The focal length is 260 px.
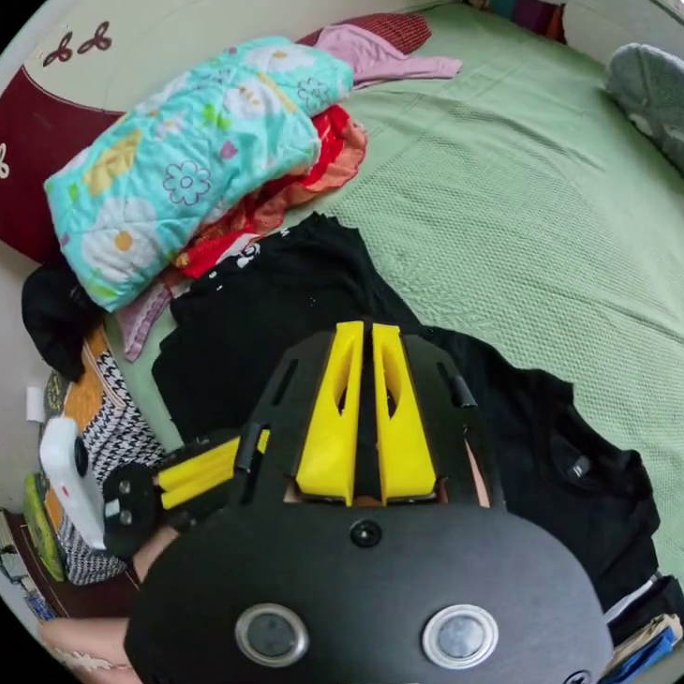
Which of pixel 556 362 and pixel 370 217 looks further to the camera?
pixel 370 217

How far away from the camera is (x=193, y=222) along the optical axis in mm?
278

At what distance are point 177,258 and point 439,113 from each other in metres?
0.464

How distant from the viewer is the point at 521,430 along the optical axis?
0.215 m

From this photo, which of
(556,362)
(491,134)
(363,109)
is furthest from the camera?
(363,109)

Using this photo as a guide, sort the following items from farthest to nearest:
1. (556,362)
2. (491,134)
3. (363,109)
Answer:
(363,109) → (491,134) → (556,362)

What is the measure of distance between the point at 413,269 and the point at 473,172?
176mm

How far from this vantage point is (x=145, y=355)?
1.247 ft

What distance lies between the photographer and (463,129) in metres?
0.296

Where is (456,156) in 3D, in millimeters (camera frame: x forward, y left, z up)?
(293, -157, 268)

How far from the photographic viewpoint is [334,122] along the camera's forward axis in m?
0.345

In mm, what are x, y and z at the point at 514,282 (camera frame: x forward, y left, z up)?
(246, -192, 66)

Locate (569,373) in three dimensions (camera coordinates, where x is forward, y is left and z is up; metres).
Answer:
(0.213, -0.243, -0.037)

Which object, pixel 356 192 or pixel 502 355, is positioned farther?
pixel 356 192

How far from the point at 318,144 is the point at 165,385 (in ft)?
1.287

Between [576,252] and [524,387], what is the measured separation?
0.191 m

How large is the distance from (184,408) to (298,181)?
0.355 metres

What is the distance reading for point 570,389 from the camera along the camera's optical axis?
18.8cm

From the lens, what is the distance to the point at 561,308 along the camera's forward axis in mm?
225

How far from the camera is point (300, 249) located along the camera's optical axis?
0.301m

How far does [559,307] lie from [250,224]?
412mm

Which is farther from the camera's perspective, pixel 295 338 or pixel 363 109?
pixel 363 109

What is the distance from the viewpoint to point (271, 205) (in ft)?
1.106
